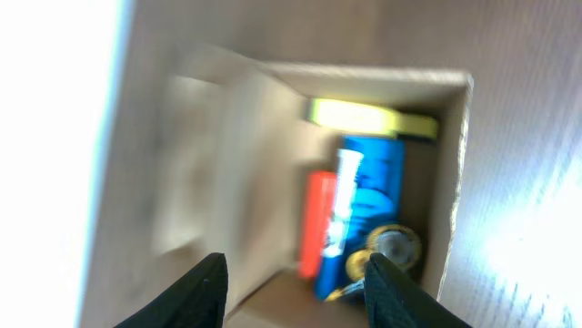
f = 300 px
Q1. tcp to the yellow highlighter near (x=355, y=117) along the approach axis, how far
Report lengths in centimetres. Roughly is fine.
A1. Counting only the direction the gripper points, the yellow highlighter near (x=355, y=117) is ahead of the jaw tips by 20 centimetres.

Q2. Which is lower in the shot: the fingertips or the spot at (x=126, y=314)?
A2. The spot at (x=126, y=314) is lower in the shot.

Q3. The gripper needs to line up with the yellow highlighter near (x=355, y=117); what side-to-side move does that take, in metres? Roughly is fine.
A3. Compared with the fingertips, the yellow highlighter near (x=355, y=117) sits off to the side by 0.06 metres to the right.

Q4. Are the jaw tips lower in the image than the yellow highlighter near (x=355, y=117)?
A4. Yes.

